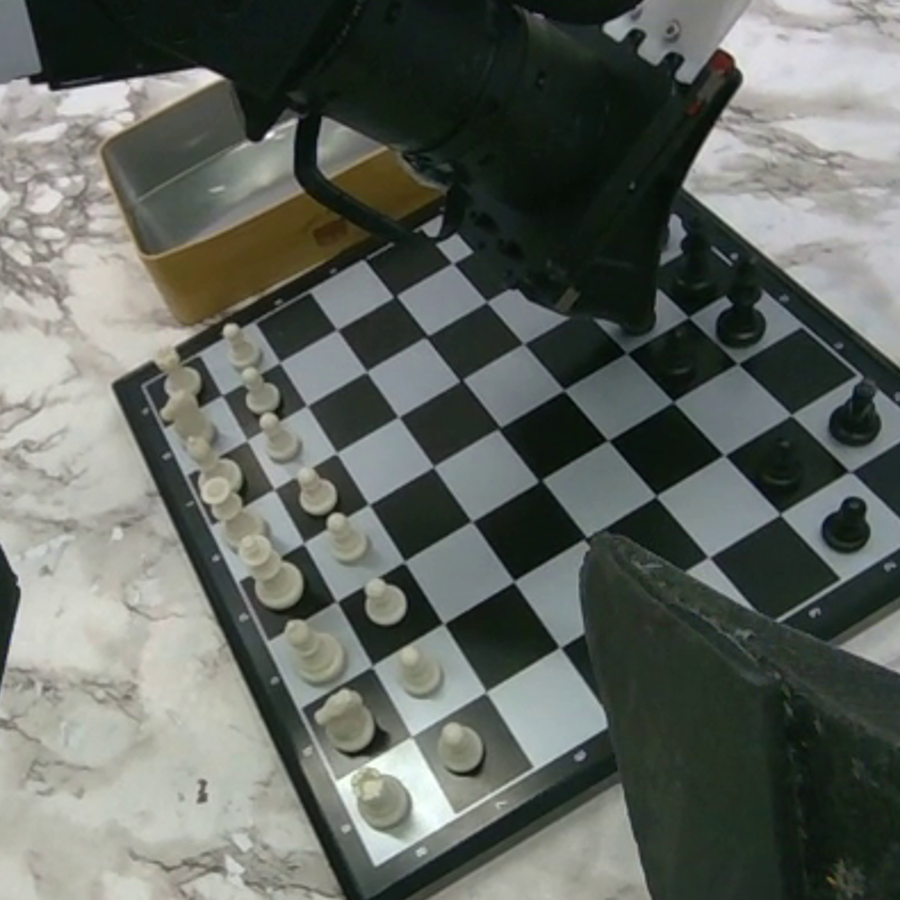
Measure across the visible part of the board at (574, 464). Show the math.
Actual size ≈ 28.1 cm
Endpoints: (237, 657), (832, 317)
Apparent size = √((832 − 237)² + (657 − 317)²) = 685 px
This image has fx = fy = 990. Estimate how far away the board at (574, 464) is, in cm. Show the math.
Distance = focal length × actual size ÷ apparent size = 990 × 28.1 ÷ 685 = 40.6 cm
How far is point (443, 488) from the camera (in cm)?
41.2
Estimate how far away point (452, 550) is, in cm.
39.5
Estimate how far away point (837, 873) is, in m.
0.075
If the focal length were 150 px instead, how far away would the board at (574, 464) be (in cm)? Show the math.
Distance = focal length × actual size ÷ apparent size = 150 × 28.1 ÷ 685 = 6.2 cm
